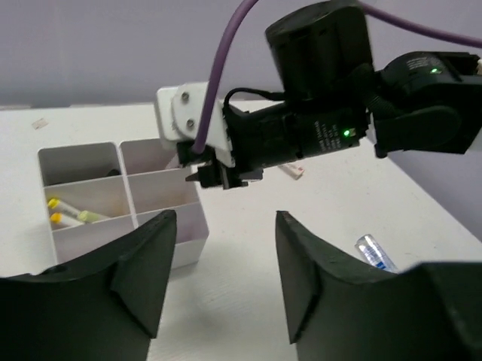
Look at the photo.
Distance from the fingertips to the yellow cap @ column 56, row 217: 0.286 metres.
